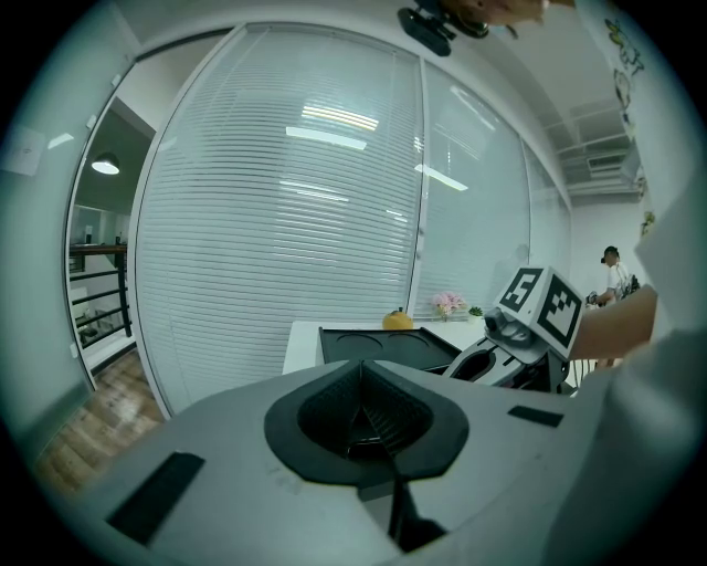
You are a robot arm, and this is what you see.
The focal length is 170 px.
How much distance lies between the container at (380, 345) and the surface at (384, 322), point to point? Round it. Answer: ~24 centimetres
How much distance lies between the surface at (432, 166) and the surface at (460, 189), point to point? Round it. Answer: ~18 centimetres
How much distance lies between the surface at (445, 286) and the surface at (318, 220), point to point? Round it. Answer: ~60 centimetres
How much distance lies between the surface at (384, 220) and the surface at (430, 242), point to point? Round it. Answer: ~22 centimetres
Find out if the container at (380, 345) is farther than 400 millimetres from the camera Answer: no
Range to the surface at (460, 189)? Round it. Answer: It's about 66 centimetres away.
